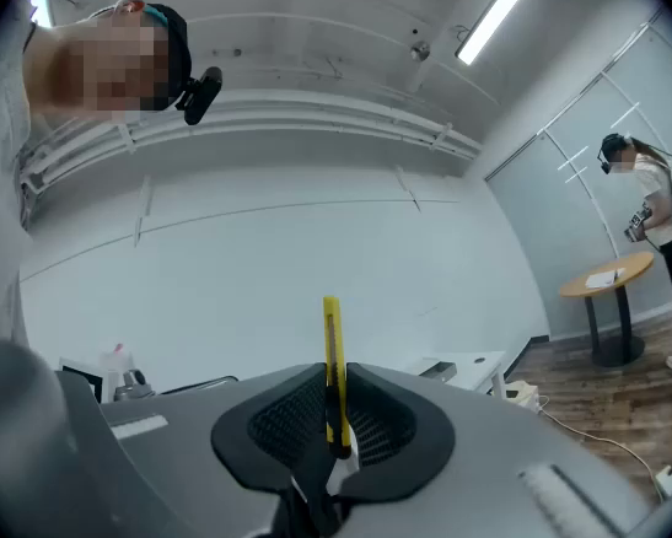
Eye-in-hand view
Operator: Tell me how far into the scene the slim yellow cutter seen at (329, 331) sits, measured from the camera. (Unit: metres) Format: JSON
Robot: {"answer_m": 0.115}
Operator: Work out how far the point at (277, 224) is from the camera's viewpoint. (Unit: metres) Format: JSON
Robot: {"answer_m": 1.329}
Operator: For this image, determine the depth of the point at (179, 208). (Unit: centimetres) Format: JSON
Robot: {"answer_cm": 116.6}
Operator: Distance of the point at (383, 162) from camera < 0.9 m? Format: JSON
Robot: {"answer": false}
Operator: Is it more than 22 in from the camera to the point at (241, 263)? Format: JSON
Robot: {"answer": true}
